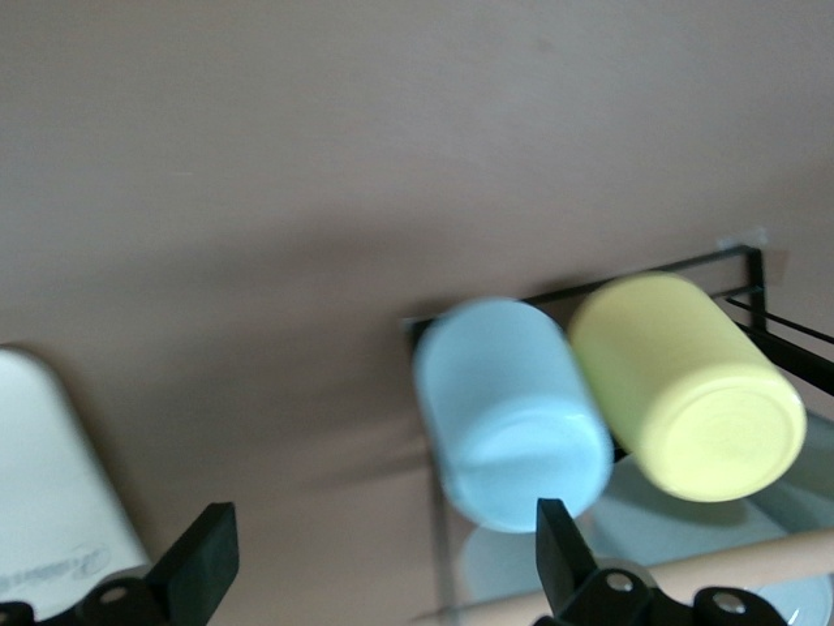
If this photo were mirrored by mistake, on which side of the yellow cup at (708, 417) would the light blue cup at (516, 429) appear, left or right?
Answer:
Right.
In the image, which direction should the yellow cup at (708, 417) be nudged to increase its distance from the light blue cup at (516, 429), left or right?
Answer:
Right.
